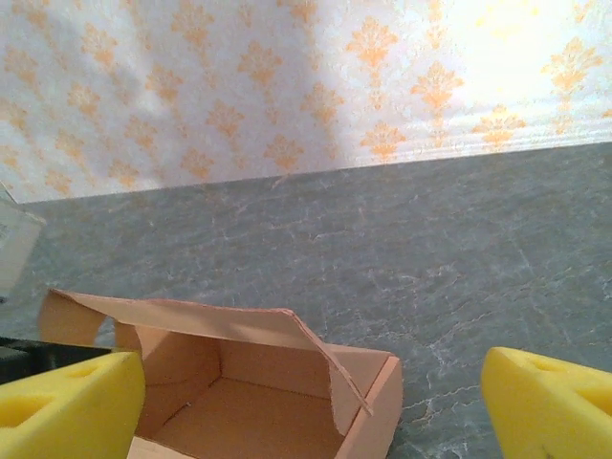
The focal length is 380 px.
Q1. Find the distance between the box at pixel x=268, y=368 and the wall at pixel x=190, y=97. Measure in m. A rough figure will do.
A1. 0.40 meters

Q2. Camera-to-spot at pixel x=66, y=237 range (m)? A rough figure will do.
A2. 0.56 meters

Q3. How far do you reckon the spot at pixel x=163, y=350 is from the spot at pixel x=313, y=91 (m)? A rough figure will do.
A3. 0.36 meters

